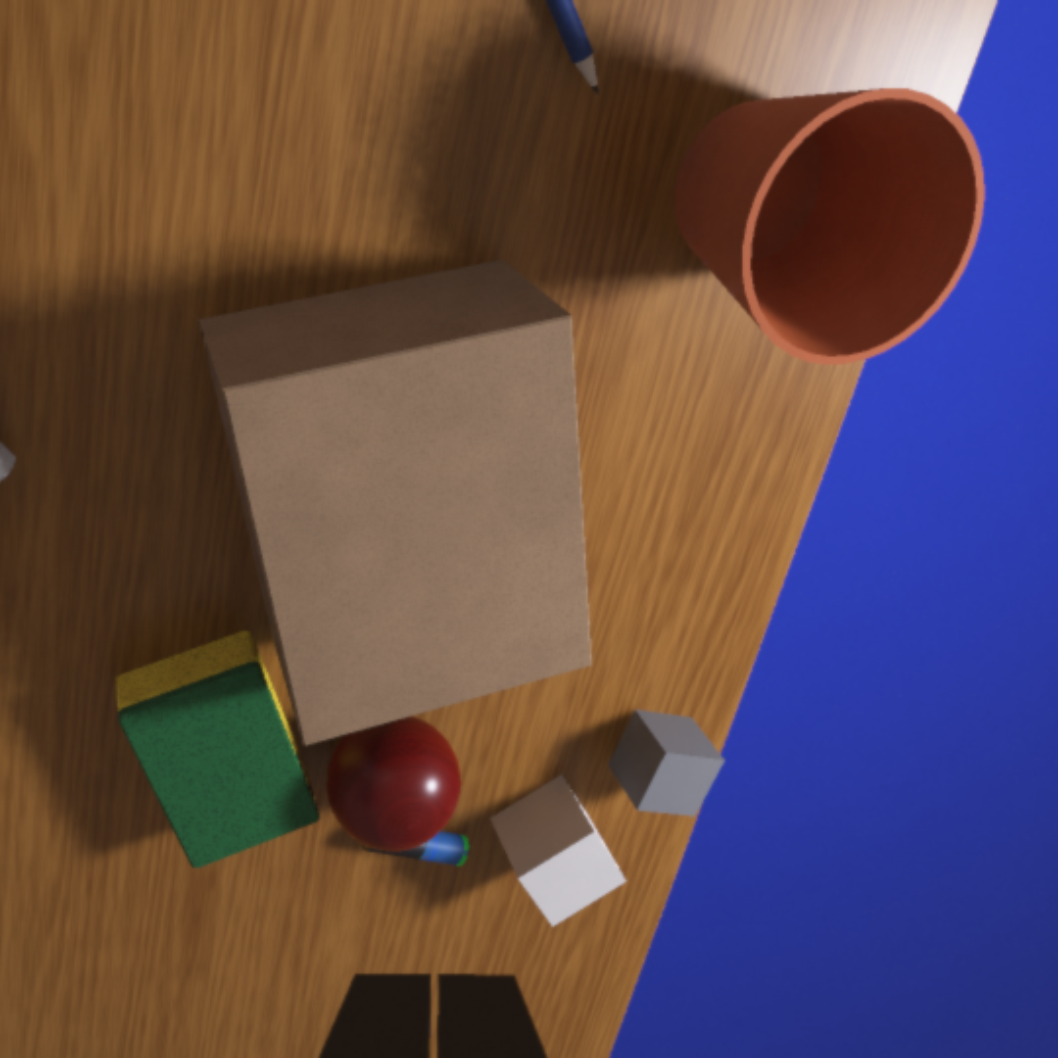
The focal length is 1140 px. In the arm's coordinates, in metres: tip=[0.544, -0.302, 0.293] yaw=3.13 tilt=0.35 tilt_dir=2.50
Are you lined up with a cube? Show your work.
Cube: pixel (665, 763)
Spot straight below the gripper: (167, 215)
Gap right in the picture ≈ 0.193 m
Gap up in the picture ≈ -0.249 m
Picture right, in the arm's axes = (cos(yaw), sin(yaw)) = (cos(3.13), sin(3.13)) = (-1.000, 0.012)
Picture up, in the arm's axes = (-sin(yaw), cos(yaw)) = (-0.012, -1.000)
Move = gap right × picture right + gap up × picture up = 0.193 × (-1.000, 0.012) + (-0.249) × (-0.012, -1.000) = (-0.190, 0.251) m
Target = tip + move = (0.544, -0.302) + (-0.190, 0.251) = (0.354, -0.051) m
Distance to move = √((-0.190)² + 0.251²) = 0.315 m
Lined up (within 0.02 m)? 0.315 ≥ 0.02, so no
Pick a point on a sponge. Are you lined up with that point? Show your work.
Sponge: pixel (216, 749)
Spot straight below the gripper: (167, 215)
Gap right in the picture ≈ -0.004 m
Gap up in the picture ≈ -0.200 m
Picture right, in the arm's axes = (cos(yaw), sin(yaw)) = (cos(3.13), sin(3.13)) = (-1.000, 0.012)
Picture up, in the arm's axes = (-sin(yaw), cos(yaw)) = (-0.012, -1.000)
Move = gap right × picture right + gap up × picture up = -0.004 × (-1.000, 0.012) + (-0.200) × (-0.012, -1.000) = (0.006, 0.200) m
Target = tip + move = (0.544, -0.302) + (0.006, 0.200) = (0.550, -0.102) m
Distance to move = √(0.006² + 0.200²) = 0.200 m
Lined up (within 0.02 m)? 0.200 ≥ 0.02, so no
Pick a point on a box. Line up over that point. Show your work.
Box: pixel (408, 490)
Spot straight below the gripper: (167, 215)
Gap right in the picture ≈ 0.064 m
Gap up in the picture ≈ -0.076 m
Picture right, in the arm's axes = (cos(yaw), sin(yaw)) = (cos(3.13), sin(3.13)) = (-1.000, 0.012)
Picture up, in the arm's axes = (-sin(yaw), cos(yaw)) = (-0.012, -1.000)
Move = gap right × picture right + gap up × picture up = 0.064 × (-1.000, 0.012) + (-0.076) × (-0.012, -1.000) = (-0.063, 0.077) m
Target = tip + move = (0.544, -0.302) + (-0.063, 0.077) = (0.481, -0.225) m
Distance to move = √((-0.063)² + 0.077²) = 0.099 m
Lined up already (within 0.02 m)? 0.099 ≥ 0.02, so no
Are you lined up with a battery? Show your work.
Battery: pixel (435, 849)
Spot straight below the gripper: (167, 215)
Gap right in the picture ≈ 0.090 m
Gap up in the picture ≈ -0.292 m
Picture right, in the arm's axes = (cos(yaw), sin(yaw)) = (cos(3.13), sin(3.13)) = (-1.000, 0.012)
Picture up, in the arm's axes = (-sin(yaw), cos(yaw)) = (-0.012, -1.000)
Move = gap right × picture right + gap up × picture up = 0.090 × (-1.000, 0.012) + (-0.292) × (-0.012, -1.000) = (-0.086, 0.293) m
Target = tip + move = (0.544, -0.302) + (-0.086, 0.293) = (0.458, -0.009) m
Distance to move = √((-0.086)² + 0.293²) = 0.305 m
Lined up (within 0.02 m)? 0.305 ≥ 0.02, so no
